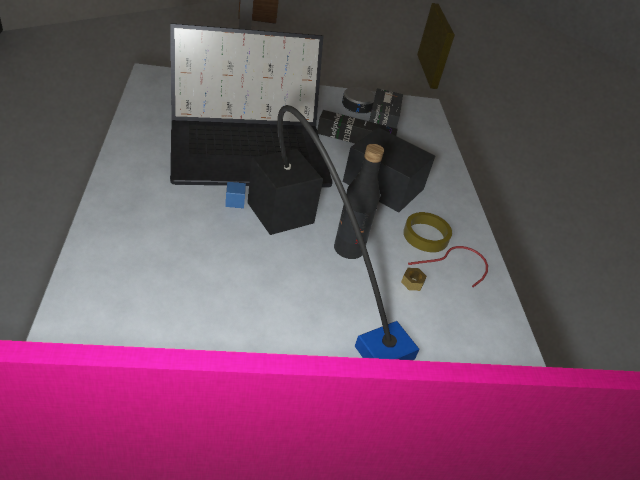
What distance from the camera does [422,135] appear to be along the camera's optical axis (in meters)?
1.47

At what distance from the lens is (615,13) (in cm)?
385.4

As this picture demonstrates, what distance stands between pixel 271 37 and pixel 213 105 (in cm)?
20.2

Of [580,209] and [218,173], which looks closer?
[218,173]

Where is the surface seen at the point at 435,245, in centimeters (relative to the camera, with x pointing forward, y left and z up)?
(113.6, -22.7, -1.1)

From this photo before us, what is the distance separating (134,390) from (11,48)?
288.5 cm

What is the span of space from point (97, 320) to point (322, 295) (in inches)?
14.63

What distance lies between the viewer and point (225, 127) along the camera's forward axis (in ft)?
4.38

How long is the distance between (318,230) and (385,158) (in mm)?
212

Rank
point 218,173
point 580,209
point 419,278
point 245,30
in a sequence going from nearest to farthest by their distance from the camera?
1. point 419,278
2. point 218,173
3. point 245,30
4. point 580,209

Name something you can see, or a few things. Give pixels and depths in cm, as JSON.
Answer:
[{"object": "laptop", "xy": [240, 100], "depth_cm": 134.1}]

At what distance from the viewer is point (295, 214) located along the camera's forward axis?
110.7cm

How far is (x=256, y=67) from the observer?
4.335 ft

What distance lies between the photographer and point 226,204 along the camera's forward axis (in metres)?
1.15

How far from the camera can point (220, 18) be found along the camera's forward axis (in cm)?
343.2

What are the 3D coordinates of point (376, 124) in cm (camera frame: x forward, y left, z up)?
(138.7, -13.5, 27.7)

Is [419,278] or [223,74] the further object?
[223,74]

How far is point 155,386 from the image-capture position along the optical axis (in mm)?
475
